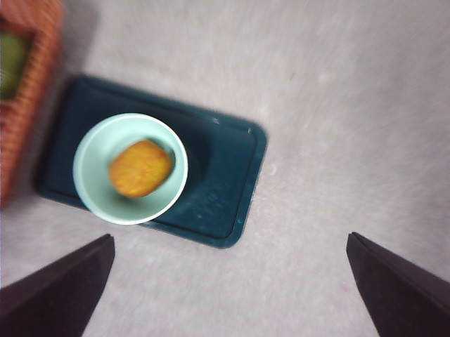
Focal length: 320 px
Q: If the photo were rotated 180 degrees, which side of the green fruit located at (x=15, y=45) would the rounded golden-brown fruit be on, left or right? Answer in JSON.
A: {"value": "left"}
Q: If the image were mirrored left-to-right, which side would the green fruit located at (x=15, y=45) be on relative to the rounded golden-brown fruit, right or left? Answer in JSON.
A: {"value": "right"}
Q: Scanning upward from the bottom edge of the image, which of the rounded golden-brown fruit or the green fruit located at (x=15, y=45) do you hit last? Answer in JSON.
A: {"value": "the green fruit"}
